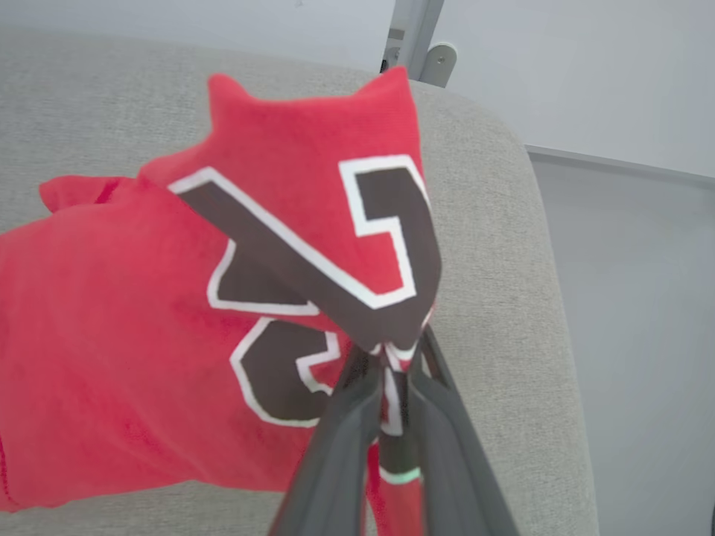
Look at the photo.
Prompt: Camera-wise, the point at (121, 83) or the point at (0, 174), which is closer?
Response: the point at (0, 174)

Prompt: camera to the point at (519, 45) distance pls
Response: ~56.0 cm

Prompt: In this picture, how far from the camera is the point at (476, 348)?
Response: ~25.7 cm

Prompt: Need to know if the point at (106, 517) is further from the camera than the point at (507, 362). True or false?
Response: false

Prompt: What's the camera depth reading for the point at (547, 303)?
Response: ~27.7 cm

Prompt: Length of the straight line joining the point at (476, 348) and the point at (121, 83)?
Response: ~33.5 cm

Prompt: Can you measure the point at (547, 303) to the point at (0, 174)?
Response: ~38.6 cm

